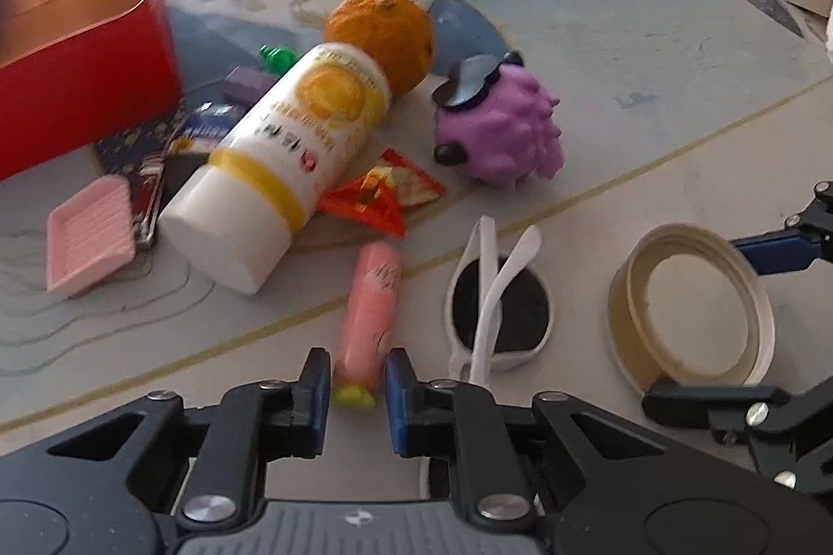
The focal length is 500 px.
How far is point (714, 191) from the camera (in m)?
0.218
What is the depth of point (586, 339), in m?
0.178
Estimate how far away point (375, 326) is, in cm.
16.4
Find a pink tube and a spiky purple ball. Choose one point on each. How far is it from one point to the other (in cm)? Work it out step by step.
Pink tube: at (368, 319), depth: about 16.4 cm
Spiky purple ball: at (509, 134), depth: about 18.2 cm
Offset across the image: about 8.6 cm
Depth offset = 18.2 - 16.4 = 1.8 cm
Distance = sqrt(offset across the image^2 + depth offset^2) = sqrt(8.6^2 + 1.8^2) = 8.8 cm
